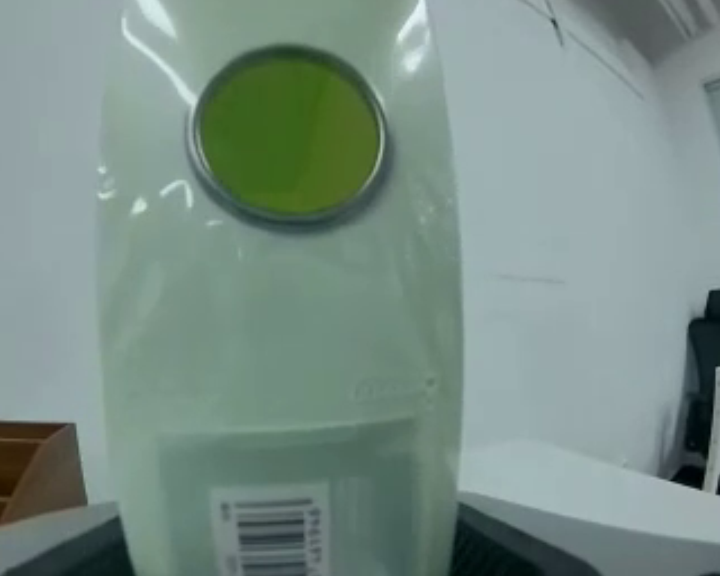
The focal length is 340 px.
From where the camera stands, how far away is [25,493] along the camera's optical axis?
13.1 centimetres

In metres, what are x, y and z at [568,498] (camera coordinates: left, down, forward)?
(-0.257, 0.239, 0.336)

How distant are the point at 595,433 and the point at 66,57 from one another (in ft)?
5.69

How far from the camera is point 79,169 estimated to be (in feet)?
1.43

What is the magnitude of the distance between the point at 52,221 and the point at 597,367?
1470mm

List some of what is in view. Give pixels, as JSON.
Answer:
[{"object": "pale green flat packet", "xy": [282, 343]}]

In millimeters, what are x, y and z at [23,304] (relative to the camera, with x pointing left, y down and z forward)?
(520, 11, 378)

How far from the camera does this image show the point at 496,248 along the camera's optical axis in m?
0.83

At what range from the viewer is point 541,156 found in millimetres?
962

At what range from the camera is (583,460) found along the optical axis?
44.1 cm

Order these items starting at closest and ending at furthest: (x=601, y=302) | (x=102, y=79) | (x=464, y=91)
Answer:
(x=102, y=79) → (x=464, y=91) → (x=601, y=302)

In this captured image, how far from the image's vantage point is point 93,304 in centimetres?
43.2

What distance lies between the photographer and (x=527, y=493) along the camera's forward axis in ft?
1.17

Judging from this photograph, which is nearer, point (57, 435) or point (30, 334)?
point (57, 435)

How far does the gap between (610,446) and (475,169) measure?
113.5 centimetres

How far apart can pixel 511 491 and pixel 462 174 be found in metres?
0.67

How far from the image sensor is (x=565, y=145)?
1041 mm

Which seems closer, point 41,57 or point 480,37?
point 41,57
